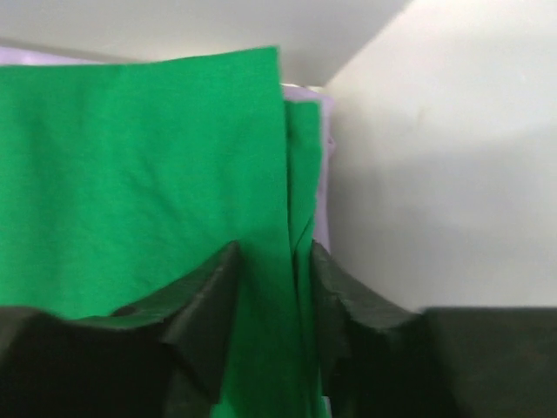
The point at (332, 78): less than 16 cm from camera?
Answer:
No.
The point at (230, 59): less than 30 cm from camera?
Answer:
Yes.
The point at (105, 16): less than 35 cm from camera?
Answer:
Yes.
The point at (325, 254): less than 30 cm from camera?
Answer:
Yes.
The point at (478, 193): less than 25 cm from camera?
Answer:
Yes.
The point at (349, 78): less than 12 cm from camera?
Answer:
No.
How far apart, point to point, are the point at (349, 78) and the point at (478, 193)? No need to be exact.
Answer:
The estimated distance from the point at (478, 193) to the point at (349, 78) is 13 cm.
